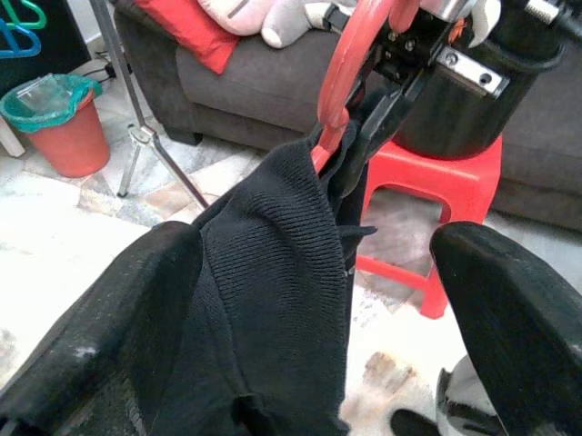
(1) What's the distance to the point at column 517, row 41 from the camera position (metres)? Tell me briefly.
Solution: It's about 0.498 metres away.
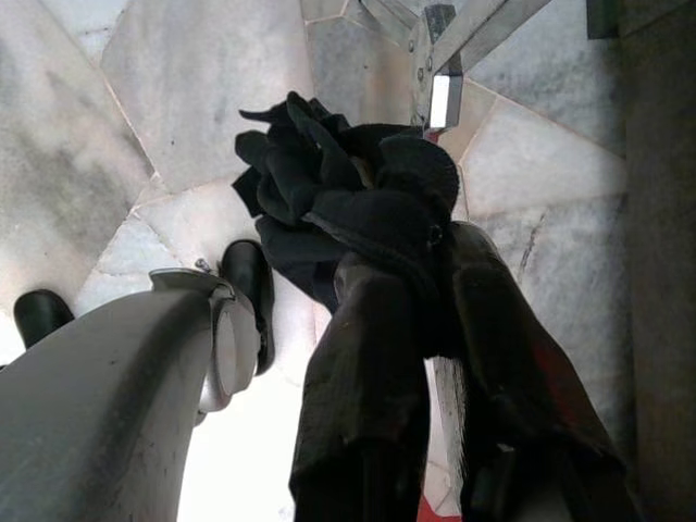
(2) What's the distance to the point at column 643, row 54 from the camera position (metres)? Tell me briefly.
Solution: It's about 0.504 metres away.
